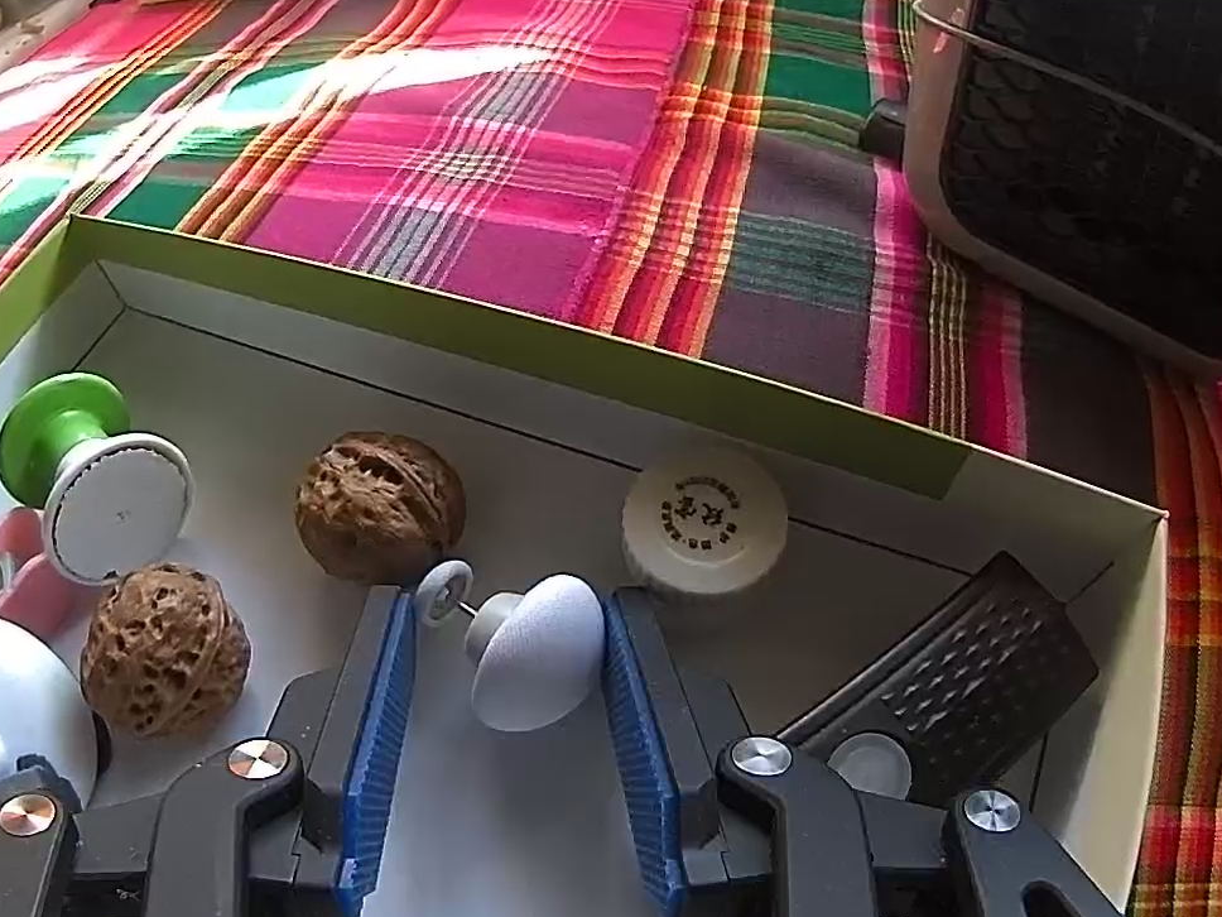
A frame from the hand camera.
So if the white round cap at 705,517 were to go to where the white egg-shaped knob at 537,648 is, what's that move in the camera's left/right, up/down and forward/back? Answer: Left: 2.7 cm / down: 1.6 cm / back: 1.5 cm
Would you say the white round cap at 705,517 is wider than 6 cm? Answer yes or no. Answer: No
